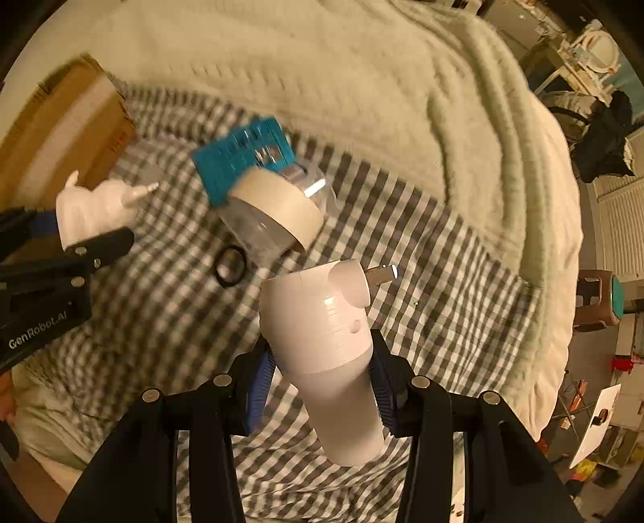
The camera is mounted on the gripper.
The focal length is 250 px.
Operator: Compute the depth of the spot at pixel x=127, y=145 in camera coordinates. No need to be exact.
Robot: 21 cm
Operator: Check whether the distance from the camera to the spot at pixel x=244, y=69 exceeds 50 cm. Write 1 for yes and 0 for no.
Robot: 0
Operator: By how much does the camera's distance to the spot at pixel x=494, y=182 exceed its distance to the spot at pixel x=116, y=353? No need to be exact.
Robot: 4 cm
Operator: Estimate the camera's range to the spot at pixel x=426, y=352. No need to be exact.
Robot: 21 cm
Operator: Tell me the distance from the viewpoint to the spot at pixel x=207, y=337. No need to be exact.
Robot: 18 cm
